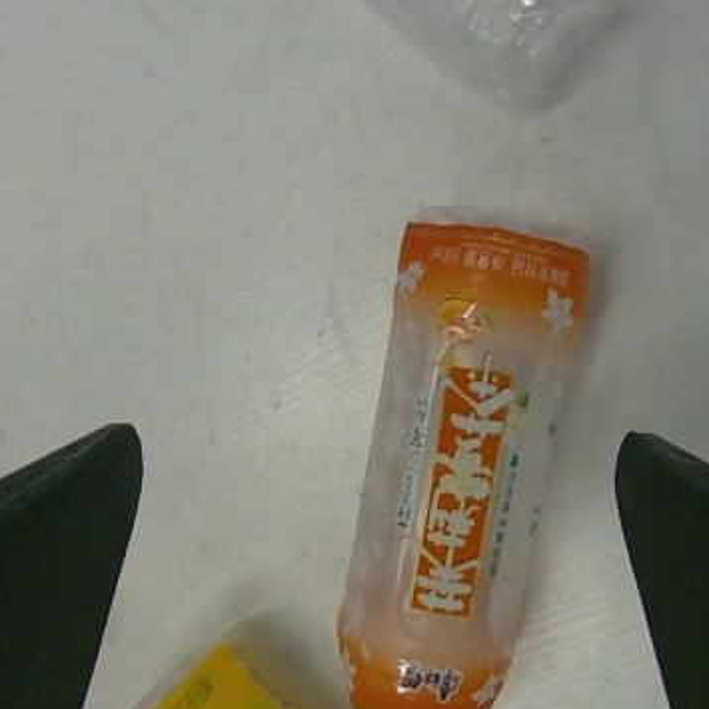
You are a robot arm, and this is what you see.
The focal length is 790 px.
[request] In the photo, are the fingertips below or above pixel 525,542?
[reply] above
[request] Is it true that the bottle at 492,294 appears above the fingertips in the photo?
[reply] yes
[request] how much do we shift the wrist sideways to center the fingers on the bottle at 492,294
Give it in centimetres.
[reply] 3.3 to the right
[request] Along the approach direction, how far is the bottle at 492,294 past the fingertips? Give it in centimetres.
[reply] 8.8
